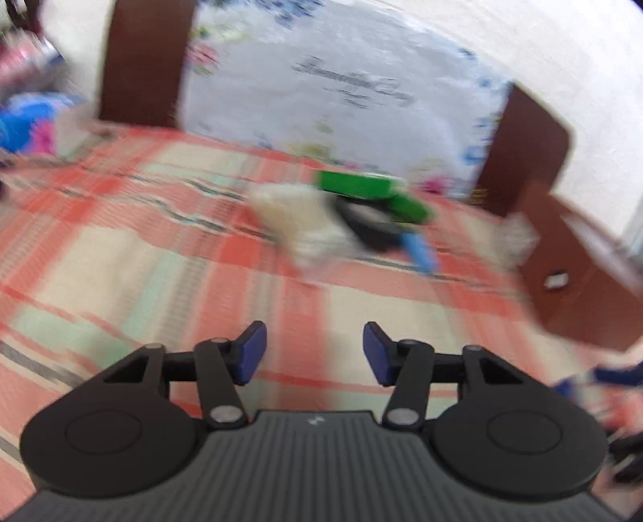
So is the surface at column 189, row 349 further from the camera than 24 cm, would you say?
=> No
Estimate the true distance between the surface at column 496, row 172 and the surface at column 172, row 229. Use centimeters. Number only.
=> 50.1
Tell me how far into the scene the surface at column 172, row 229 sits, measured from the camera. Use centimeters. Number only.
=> 20.9
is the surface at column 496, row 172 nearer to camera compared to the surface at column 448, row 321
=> No
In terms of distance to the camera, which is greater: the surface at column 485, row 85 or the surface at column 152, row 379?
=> surface at column 485, row 85
